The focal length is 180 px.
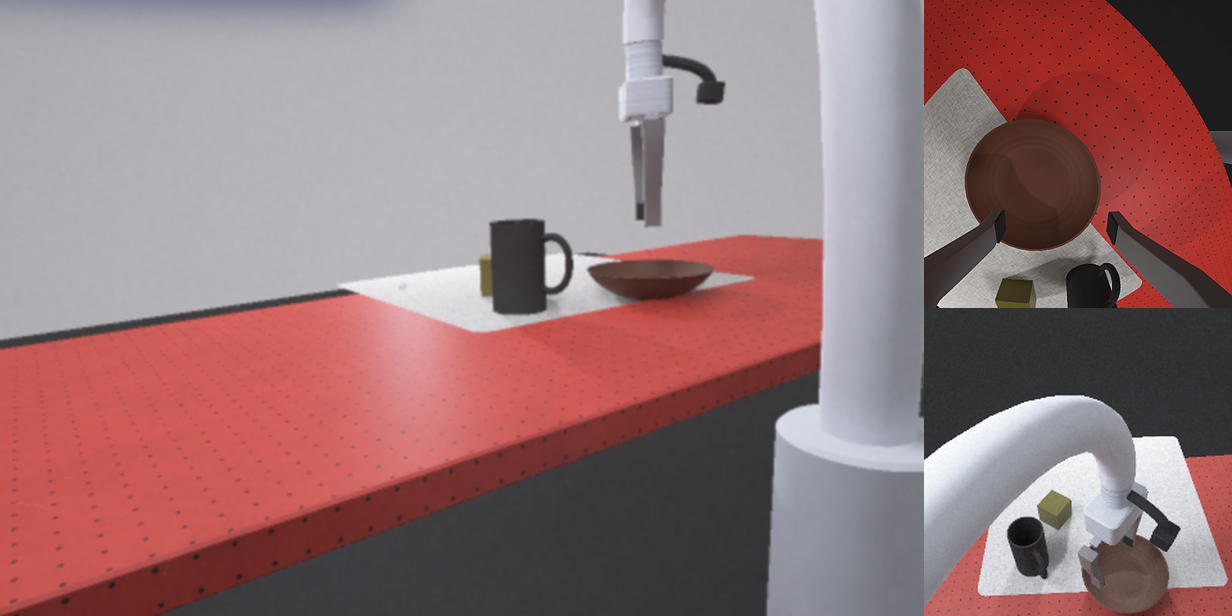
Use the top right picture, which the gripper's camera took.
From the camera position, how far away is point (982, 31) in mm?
200

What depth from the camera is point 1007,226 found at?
21.4 cm

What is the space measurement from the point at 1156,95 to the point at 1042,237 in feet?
0.81

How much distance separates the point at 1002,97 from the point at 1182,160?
10.63 inches

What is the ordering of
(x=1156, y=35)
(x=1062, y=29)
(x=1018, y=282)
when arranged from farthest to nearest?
(x=1156, y=35) > (x=1018, y=282) > (x=1062, y=29)

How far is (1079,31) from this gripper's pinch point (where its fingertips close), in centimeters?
23.6

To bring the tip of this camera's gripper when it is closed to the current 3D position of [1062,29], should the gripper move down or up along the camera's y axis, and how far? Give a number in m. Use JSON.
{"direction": "up", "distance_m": 0.225}

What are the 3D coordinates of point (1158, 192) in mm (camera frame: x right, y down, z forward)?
(119, 55, 251)

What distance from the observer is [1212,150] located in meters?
0.26

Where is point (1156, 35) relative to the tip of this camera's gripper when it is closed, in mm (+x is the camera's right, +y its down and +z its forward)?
(562, -842, 854)

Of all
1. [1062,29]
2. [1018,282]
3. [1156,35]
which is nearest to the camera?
[1062,29]

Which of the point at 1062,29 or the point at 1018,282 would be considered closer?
the point at 1062,29

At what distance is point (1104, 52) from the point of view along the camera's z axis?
223mm

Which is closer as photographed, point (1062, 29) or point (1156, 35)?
point (1062, 29)

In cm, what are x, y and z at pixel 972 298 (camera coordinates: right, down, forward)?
(-19.7, 28.7, 23.9)

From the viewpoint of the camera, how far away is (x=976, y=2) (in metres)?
0.19

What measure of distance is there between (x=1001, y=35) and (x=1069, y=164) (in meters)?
0.20

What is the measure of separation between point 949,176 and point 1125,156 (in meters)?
0.25

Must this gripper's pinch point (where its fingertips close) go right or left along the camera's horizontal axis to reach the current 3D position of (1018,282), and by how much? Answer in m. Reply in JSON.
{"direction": "left", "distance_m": 0.073}

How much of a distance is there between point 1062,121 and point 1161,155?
5.77 inches

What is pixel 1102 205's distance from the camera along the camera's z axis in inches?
9.58

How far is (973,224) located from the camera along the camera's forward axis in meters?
0.23

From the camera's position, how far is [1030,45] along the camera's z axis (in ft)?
0.69

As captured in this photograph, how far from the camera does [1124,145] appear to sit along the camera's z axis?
0.24 m

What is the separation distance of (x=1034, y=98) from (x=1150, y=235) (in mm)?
263

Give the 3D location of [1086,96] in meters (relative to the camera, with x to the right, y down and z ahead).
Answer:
(0.012, -0.073, 0.226)
